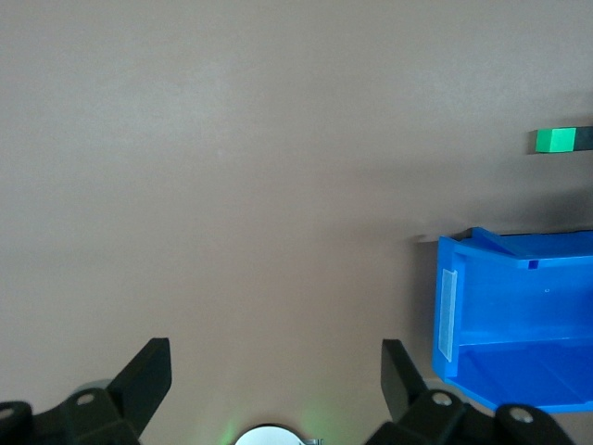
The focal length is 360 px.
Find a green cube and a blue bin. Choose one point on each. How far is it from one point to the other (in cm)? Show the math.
Green cube: at (552, 139), depth ~ 53.5 cm
Blue bin: at (513, 317), depth ~ 63.6 cm
Difference across the image ~ 29.3 cm
Depth difference = 63.6 - 53.5 = 10.1 cm
Distance = sqrt(difference across the image**2 + depth difference**2) = sqrt(29.3**2 + 10.1**2) = 31.0 cm
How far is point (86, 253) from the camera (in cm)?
60.3
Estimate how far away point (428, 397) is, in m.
0.108
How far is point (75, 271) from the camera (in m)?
0.610
